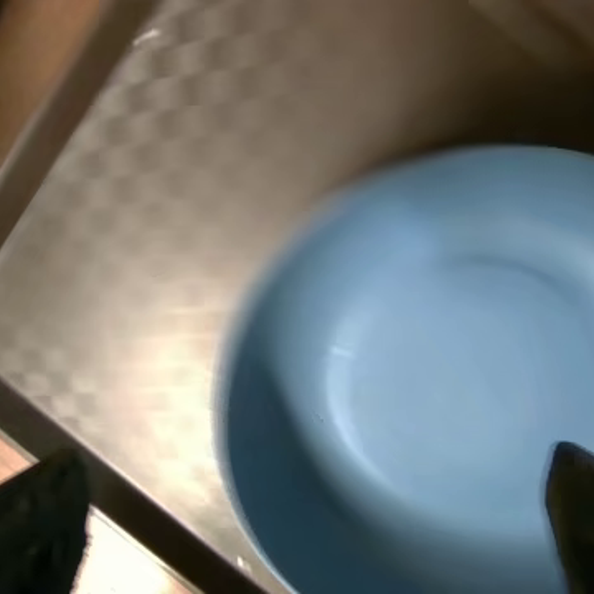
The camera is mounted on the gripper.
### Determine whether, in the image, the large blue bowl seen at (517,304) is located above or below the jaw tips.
above

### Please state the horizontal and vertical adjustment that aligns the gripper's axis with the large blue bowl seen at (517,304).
right: 88 mm and down: 26 mm

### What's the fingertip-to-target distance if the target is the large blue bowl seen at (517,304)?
160 mm

